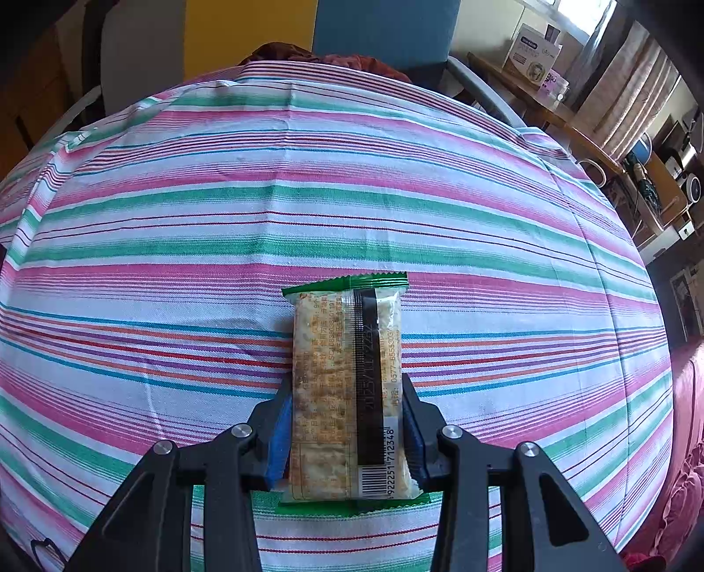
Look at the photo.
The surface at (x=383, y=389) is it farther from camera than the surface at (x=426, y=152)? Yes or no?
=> no
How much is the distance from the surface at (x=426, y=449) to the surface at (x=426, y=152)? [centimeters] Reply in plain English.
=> The distance of the surface at (x=426, y=449) from the surface at (x=426, y=152) is about 23.7 centimeters.
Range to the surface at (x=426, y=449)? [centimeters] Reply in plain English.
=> The surface at (x=426, y=449) is at a depth of 7.1 centimeters.
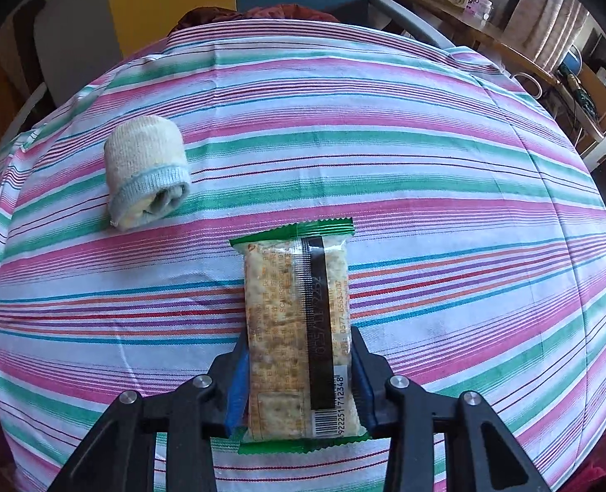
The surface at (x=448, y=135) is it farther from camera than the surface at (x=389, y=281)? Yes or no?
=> yes
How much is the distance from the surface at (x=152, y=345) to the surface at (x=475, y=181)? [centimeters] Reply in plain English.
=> The distance of the surface at (x=152, y=345) from the surface at (x=475, y=181) is about 25.2 centimeters.
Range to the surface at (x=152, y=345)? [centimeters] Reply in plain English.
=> The surface at (x=152, y=345) is at a depth of 11.6 centimeters.
